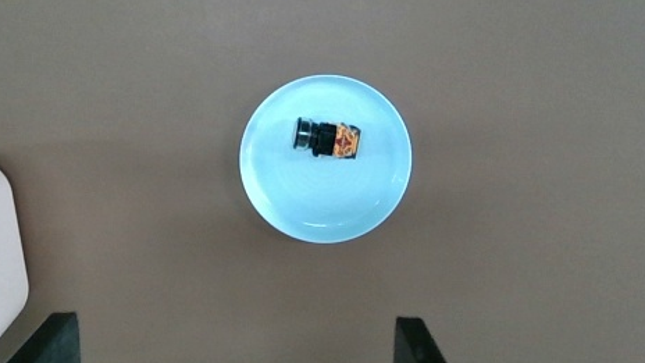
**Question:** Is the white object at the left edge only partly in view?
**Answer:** Yes, the white object is cut off by the left edge of the photo.

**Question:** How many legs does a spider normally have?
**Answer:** A spider normally has eight legs.

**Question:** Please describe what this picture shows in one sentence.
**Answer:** A small black and orange object rests on a round light blue plate on a brownish-grey surface, with two dark gripper fingers at the bottom edge and part of a white object at the left.

**Question:** Tell me the sideways distance I'd have to cover to line up with the light blue plate seen at column 325, row 202.
**Answer:** 69 mm to the right, more or less.

**Question:** Exercise: find the lateral displacement from the fingertips to the point seen at column 330, row 136.
**Answer:** 70 mm to the right.

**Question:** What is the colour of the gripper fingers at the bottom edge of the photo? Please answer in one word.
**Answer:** Black

